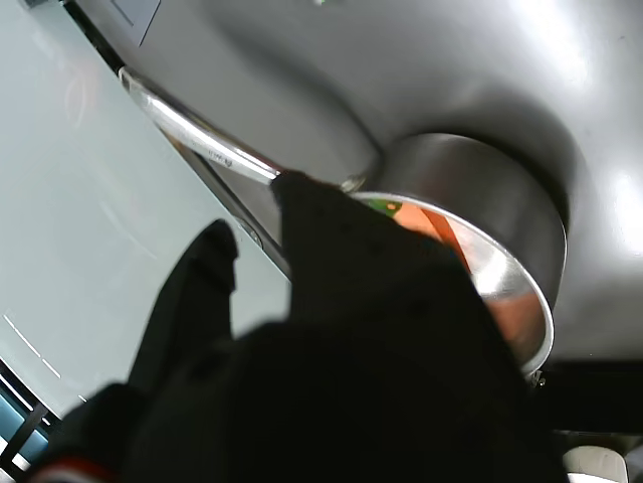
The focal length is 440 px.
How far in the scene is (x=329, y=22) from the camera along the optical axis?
0.297 meters

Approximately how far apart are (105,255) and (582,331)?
1.764 ft

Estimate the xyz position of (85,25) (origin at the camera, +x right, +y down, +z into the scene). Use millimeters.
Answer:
(-306, -297, 454)

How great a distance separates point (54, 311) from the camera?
42.2 centimetres

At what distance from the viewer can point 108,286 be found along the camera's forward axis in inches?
18.40

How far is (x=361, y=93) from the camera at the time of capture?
0.333 meters

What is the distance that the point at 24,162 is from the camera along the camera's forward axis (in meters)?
0.409

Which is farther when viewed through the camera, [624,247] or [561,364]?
[561,364]

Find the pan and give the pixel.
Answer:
(473, 200)

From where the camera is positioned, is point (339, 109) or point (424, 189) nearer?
point (424, 189)

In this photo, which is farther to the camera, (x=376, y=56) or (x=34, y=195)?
(x=34, y=195)

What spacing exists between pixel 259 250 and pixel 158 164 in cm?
18.3

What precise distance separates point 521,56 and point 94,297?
0.487 m

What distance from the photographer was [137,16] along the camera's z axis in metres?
0.404

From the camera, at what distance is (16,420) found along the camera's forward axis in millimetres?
2661

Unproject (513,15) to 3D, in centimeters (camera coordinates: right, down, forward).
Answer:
(12.7, -14.3, 21.3)

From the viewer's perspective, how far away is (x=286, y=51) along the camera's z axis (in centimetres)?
34.3

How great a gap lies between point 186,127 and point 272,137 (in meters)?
0.141
